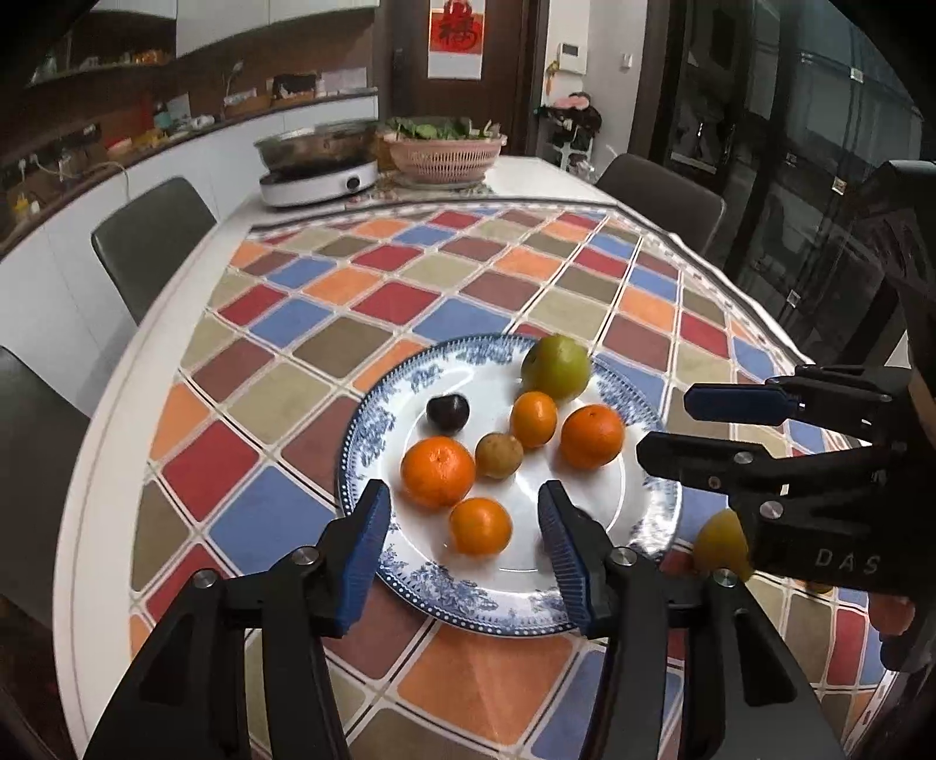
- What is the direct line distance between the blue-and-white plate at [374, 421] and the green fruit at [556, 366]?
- Close to 123 millimeters.
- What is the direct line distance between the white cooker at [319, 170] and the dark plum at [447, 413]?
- Close to 587 millimeters.
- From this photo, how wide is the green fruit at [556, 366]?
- Looks like 47 millimeters.
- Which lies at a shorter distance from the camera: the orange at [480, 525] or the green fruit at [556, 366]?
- The orange is nearer.
